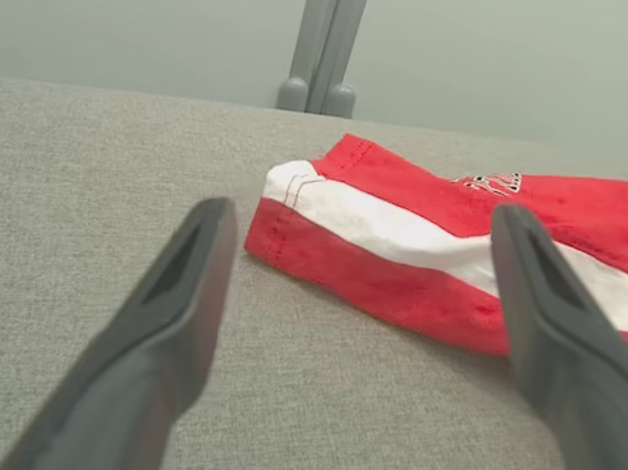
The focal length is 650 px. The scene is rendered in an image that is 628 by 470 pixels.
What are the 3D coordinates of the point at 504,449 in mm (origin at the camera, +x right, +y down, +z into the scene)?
(79, 89, 269)

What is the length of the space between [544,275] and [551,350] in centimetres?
1.2

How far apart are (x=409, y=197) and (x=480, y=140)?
0.24 meters

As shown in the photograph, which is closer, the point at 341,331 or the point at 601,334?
the point at 601,334

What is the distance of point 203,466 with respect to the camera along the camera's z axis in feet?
0.77

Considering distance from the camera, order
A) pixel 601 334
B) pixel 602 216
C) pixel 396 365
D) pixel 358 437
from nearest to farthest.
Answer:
pixel 601 334
pixel 358 437
pixel 396 365
pixel 602 216

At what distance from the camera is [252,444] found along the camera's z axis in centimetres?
24.4

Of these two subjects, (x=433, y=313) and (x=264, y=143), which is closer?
(x=433, y=313)

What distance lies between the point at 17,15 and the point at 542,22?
0.68 meters

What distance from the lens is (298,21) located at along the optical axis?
0.81m

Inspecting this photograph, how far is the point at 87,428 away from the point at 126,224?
10.42 inches

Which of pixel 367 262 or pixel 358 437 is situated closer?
pixel 358 437

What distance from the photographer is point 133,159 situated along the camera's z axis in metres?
0.37

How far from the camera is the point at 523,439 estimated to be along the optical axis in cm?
27.5

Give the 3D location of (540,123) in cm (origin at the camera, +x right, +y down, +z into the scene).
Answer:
(35.4, -17.3, 97.1)

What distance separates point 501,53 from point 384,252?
2.273 feet

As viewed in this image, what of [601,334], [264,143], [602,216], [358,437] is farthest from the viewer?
[264,143]

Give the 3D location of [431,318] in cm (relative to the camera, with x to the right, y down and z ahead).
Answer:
(5.5, 3.8, 29.6)

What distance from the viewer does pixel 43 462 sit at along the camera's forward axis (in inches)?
2.52

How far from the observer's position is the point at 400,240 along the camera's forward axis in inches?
11.42

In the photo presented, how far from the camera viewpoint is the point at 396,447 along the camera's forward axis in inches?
10.17

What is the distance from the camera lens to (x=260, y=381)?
0.873 ft

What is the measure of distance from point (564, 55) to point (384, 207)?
0.73m
